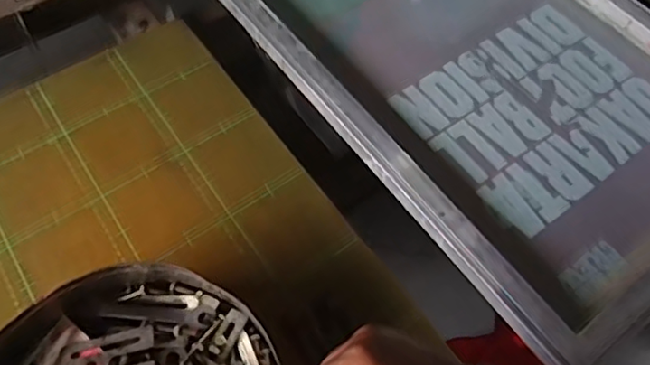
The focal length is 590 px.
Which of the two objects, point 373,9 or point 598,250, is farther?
point 373,9

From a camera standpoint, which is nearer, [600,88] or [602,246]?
[602,246]

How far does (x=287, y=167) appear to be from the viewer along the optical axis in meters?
0.68

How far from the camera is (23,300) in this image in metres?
0.60

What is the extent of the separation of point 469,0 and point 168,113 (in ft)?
1.45

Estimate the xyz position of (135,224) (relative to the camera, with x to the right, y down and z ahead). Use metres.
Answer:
(-0.202, 0.043, 0.642)

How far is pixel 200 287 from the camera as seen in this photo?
58.0 cm

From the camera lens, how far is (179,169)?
2.209 ft

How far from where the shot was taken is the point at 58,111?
0.71m

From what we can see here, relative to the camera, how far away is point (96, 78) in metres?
0.73

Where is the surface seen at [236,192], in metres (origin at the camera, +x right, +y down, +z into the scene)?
(-0.098, 0.009, 0.660)

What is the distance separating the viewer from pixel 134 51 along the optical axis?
757 mm

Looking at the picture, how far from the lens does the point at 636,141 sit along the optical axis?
28.11 inches

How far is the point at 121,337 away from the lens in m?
0.54

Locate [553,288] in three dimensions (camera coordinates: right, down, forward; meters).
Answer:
(0.233, 0.106, 0.602)

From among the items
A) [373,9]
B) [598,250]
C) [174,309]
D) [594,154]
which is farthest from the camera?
[373,9]

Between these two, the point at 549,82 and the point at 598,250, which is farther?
the point at 549,82

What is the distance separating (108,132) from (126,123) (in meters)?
0.02

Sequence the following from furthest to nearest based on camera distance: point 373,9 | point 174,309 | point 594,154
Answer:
point 373,9 → point 594,154 → point 174,309

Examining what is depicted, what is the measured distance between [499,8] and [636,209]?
0.33 m

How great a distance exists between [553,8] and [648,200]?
0.30 metres

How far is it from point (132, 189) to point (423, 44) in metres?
0.41

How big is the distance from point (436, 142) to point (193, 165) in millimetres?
286
